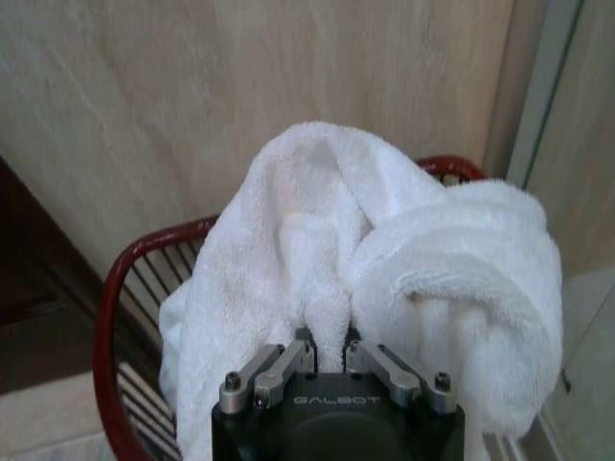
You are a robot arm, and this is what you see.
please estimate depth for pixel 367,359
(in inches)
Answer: 6.1 in
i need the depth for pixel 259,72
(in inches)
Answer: 10.8 in
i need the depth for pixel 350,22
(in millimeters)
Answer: 260 mm
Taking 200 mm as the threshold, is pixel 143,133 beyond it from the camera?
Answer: yes
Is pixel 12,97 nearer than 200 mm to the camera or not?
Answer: no
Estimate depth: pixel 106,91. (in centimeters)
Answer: 27.0 cm
